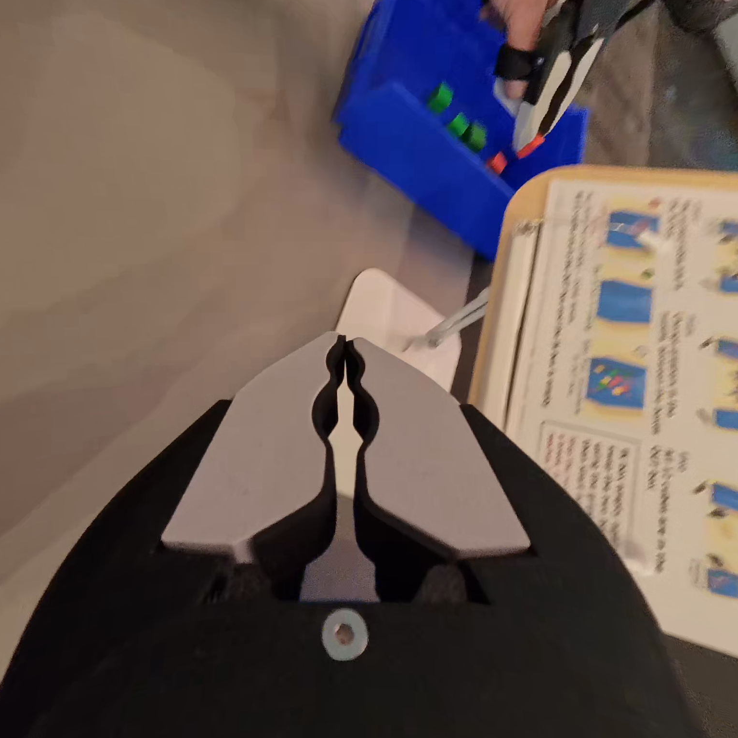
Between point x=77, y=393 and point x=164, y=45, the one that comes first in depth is point x=77, y=393.
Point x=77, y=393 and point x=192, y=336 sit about 9 cm from each other.
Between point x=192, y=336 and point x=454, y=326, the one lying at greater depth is point x=454, y=326.
